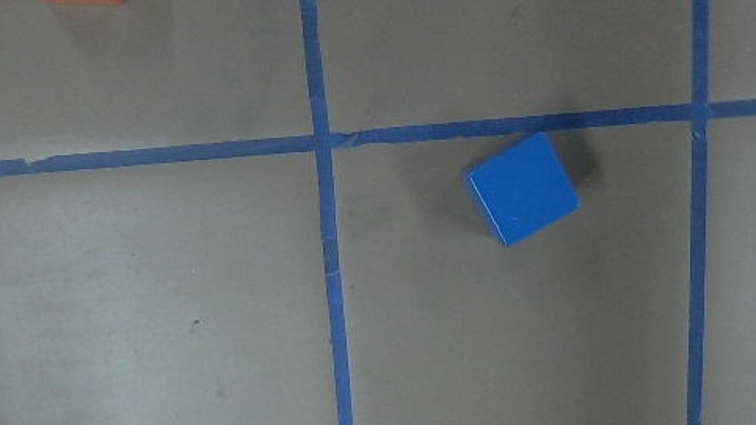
Tell me how wide the blue block is. (Unit: centimeters)
~5.1 cm
